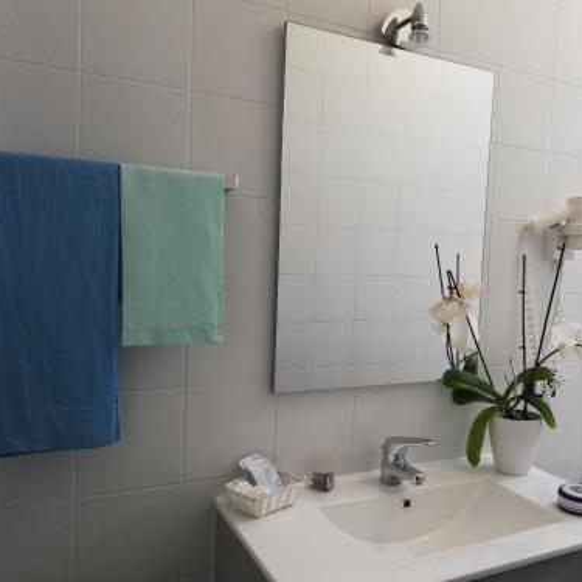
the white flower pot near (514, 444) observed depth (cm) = 189
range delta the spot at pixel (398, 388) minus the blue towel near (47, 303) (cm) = 45
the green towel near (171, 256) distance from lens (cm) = 157
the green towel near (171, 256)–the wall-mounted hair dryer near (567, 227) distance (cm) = 96
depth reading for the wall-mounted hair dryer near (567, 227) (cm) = 203
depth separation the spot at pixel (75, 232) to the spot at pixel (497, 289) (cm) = 56
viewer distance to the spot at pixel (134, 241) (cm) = 154
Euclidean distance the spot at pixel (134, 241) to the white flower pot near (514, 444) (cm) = 93
